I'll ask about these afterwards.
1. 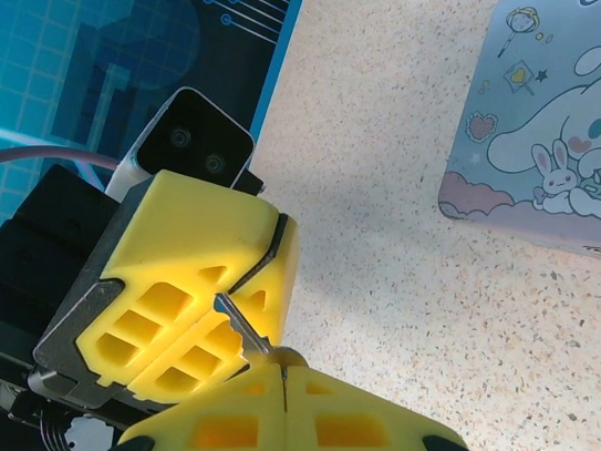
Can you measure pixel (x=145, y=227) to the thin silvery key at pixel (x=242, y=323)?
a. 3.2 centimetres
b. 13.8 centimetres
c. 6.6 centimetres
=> a
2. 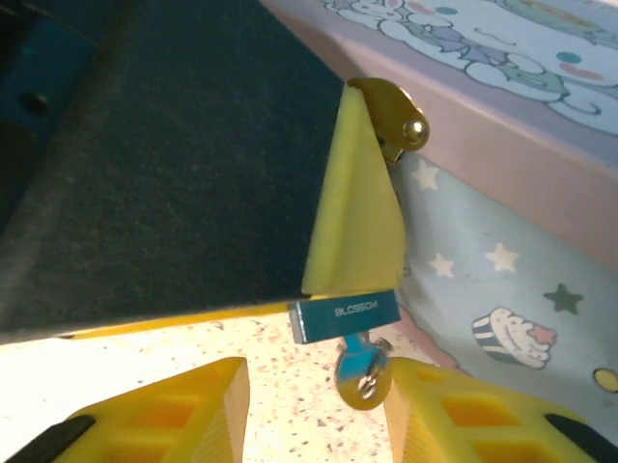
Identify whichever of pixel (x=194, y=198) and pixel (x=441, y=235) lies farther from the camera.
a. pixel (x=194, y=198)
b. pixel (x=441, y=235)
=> b
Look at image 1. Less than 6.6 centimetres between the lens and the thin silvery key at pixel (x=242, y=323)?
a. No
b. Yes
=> a
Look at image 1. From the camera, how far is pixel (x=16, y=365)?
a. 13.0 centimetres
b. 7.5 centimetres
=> a
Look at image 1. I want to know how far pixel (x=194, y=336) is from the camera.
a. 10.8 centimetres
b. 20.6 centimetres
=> a
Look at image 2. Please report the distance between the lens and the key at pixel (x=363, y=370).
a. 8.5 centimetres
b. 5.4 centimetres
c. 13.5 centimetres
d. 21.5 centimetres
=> a
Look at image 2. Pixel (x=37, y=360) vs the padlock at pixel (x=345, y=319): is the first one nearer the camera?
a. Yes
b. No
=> b
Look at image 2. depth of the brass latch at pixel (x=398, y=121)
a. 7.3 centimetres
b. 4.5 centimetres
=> a
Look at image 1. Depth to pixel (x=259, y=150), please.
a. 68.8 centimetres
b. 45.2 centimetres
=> a
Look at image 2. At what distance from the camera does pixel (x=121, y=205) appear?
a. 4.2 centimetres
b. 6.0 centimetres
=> a
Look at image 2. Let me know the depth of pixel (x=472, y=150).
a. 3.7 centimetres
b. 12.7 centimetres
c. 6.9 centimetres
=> c
